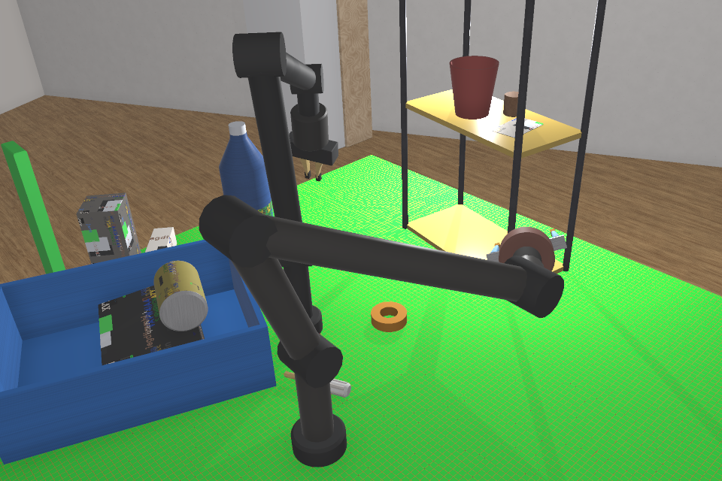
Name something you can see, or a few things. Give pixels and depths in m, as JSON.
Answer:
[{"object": "card", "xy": [511, 127], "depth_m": 1.181}, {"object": "cylinder", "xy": [511, 104], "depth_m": 1.213}]

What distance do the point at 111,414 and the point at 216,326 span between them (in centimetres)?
26.4

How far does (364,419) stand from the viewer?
0.989 meters

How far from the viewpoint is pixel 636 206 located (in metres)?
3.236

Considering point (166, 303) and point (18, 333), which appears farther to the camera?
point (18, 333)

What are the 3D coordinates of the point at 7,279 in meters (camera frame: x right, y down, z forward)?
(-1.552, 0.174, 2.925)

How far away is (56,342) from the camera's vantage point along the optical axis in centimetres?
117.4

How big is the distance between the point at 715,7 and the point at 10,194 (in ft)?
12.359

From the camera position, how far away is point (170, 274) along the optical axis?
1.072 metres

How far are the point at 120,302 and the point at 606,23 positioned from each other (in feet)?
10.061

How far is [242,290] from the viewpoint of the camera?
113.7 centimetres

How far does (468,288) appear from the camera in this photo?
798 mm

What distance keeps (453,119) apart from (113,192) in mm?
2838

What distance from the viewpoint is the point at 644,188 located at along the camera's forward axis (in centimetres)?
339.3

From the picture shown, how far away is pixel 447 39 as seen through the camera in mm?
3768

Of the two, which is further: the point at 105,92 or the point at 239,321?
the point at 105,92

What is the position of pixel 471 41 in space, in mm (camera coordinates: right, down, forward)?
(616, -1113, 3723)

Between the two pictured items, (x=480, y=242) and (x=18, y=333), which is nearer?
(x=18, y=333)
